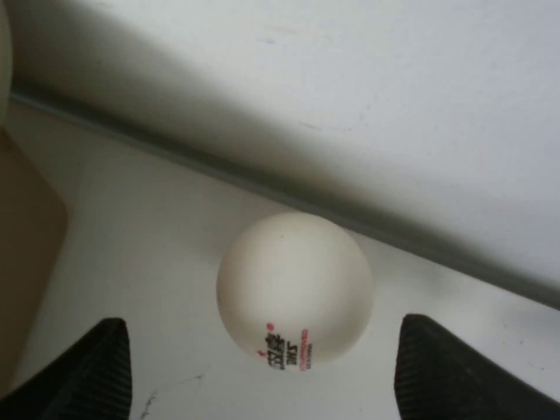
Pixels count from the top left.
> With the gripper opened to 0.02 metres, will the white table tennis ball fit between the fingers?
No.
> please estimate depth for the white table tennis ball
Around 0.117 metres.
